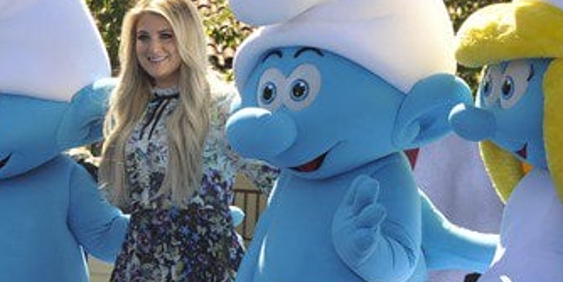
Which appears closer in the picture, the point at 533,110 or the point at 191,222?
the point at 533,110

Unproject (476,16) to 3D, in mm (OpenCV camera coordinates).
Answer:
(571, -366, 5112)

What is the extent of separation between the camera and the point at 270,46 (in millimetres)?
5443

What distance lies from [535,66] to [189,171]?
1328mm

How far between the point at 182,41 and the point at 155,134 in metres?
0.33

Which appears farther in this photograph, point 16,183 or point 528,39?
point 16,183

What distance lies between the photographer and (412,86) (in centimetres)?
539

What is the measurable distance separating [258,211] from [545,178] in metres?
8.01

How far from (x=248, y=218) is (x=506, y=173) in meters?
7.89

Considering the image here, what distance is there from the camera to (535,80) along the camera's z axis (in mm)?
4930

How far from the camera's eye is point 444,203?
339 inches

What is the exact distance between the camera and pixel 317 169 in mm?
5385

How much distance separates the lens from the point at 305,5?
5335 mm

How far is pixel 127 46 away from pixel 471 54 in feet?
4.56

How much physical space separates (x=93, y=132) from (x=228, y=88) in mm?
497

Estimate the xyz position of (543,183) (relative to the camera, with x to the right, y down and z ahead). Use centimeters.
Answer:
(75, 12, 502)

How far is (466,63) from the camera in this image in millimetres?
5116

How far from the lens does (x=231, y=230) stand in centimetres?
590

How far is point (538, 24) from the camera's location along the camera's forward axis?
15.9ft

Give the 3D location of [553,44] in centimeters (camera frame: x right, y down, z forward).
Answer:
(75, -27, 484)
